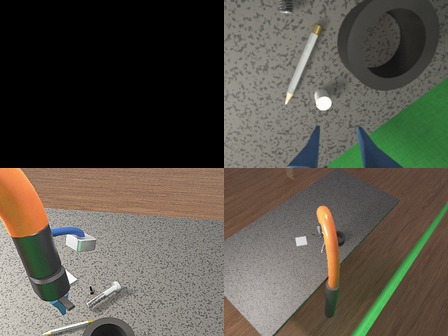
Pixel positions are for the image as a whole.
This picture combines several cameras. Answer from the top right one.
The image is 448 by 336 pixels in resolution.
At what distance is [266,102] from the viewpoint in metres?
0.215

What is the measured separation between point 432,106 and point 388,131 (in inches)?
7.80

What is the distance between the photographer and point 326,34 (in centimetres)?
20.0

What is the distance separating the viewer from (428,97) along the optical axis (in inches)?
26.53

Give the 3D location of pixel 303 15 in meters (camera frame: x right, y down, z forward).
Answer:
(-0.041, -0.085, 0.185)

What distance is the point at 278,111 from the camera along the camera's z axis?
0.224m

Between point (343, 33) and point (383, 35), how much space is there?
70mm

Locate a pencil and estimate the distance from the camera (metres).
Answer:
[304, 61], 0.195 metres

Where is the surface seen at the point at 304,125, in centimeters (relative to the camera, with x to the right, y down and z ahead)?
(-5.3, 6.7, 24.3)

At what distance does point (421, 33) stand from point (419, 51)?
2.0 cm

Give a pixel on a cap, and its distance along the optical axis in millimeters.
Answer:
(322, 100), 203 millimeters

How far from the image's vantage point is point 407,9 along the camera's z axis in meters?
0.163

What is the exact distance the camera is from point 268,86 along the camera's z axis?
0.679 feet

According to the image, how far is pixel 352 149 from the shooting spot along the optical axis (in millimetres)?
710

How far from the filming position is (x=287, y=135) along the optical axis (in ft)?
0.801
